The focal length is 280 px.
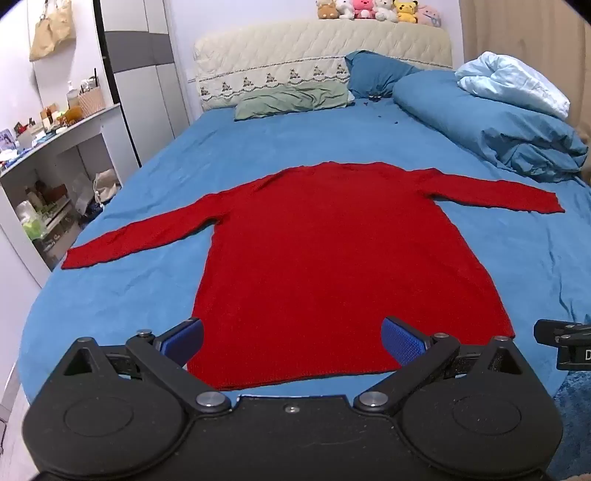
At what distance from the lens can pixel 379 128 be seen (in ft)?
3.047

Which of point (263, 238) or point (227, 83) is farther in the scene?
point (227, 83)

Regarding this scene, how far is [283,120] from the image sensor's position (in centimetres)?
113.8

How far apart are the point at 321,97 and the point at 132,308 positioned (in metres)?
1.315

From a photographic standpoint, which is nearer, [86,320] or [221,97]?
[86,320]

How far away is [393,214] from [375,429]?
0.478 metres

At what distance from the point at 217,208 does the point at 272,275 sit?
265 mm

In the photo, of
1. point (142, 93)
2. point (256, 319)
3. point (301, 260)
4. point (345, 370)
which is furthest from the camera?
point (142, 93)

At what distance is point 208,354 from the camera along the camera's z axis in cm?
31.3

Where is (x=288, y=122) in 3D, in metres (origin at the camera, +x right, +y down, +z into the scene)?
(-0.018, -0.586, 1.100)

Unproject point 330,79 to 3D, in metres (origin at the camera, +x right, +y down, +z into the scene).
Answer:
(0.246, -1.136, 1.489)

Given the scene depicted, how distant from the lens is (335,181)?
61.2cm

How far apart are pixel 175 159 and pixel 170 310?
747 millimetres

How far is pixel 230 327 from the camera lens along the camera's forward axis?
0.340 m

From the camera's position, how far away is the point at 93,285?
439mm

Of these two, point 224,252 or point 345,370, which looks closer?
point 345,370

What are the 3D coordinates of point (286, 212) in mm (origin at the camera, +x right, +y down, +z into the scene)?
(-11, -85, 528)

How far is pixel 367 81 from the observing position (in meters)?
1.395

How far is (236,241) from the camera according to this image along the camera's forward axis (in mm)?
477

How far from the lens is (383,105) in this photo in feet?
4.106

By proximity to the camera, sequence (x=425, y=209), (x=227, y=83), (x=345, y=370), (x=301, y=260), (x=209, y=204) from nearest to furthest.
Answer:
(x=345, y=370) < (x=301, y=260) < (x=425, y=209) < (x=209, y=204) < (x=227, y=83)

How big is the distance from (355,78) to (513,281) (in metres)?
1.588

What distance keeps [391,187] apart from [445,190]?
127 millimetres
